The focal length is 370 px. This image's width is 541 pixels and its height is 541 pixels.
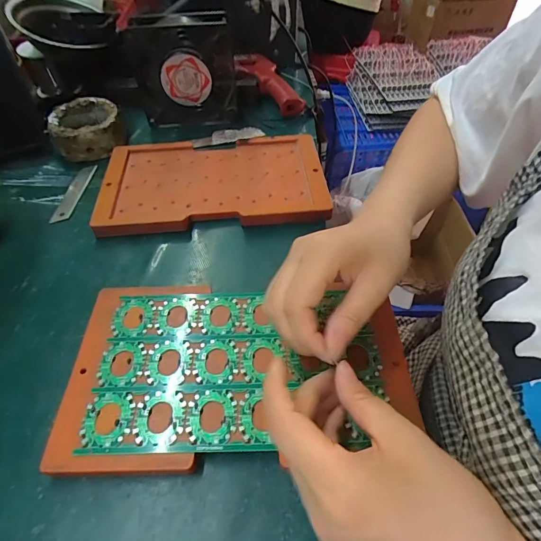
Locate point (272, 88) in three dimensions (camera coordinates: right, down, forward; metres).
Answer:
(0.003, -0.257, 0.526)

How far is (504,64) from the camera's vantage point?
0.285m

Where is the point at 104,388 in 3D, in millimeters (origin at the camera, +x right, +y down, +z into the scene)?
(-115, 82, 258)

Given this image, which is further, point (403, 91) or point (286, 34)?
point (403, 91)

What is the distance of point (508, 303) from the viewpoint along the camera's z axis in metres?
0.197

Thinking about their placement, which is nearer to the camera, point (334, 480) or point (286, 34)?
point (334, 480)

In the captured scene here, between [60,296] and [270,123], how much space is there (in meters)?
0.334

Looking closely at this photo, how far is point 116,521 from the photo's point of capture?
0.222 meters

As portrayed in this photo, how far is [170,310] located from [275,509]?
15.8 centimetres

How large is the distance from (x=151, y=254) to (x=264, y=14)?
0.427 m

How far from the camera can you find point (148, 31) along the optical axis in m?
0.416

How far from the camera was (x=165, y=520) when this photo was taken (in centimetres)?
22.2

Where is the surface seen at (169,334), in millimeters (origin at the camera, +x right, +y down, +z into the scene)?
(-77, 49, 284)

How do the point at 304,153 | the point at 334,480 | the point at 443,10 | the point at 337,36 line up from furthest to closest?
the point at 443,10
the point at 337,36
the point at 304,153
the point at 334,480

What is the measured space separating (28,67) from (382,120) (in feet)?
2.787

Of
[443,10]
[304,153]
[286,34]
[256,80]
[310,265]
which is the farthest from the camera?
[443,10]

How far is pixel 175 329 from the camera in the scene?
0.287 meters

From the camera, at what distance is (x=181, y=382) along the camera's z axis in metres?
0.260

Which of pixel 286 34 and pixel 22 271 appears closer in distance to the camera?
pixel 22 271

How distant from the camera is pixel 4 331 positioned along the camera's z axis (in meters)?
0.303

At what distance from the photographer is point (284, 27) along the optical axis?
577 mm

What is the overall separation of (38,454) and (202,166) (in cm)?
31.0

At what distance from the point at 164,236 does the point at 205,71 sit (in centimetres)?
21.8
